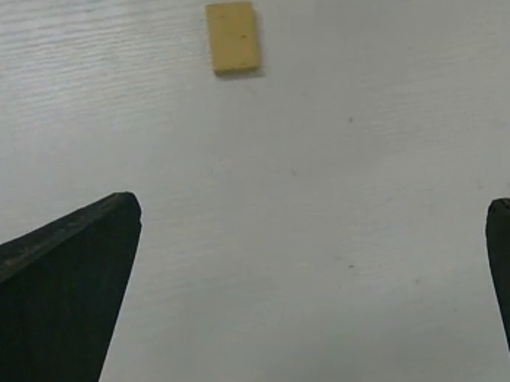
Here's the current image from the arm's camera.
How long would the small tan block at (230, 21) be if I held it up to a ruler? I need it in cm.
about 3cm
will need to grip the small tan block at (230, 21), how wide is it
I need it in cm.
about 2cm
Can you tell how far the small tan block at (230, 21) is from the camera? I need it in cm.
about 27cm
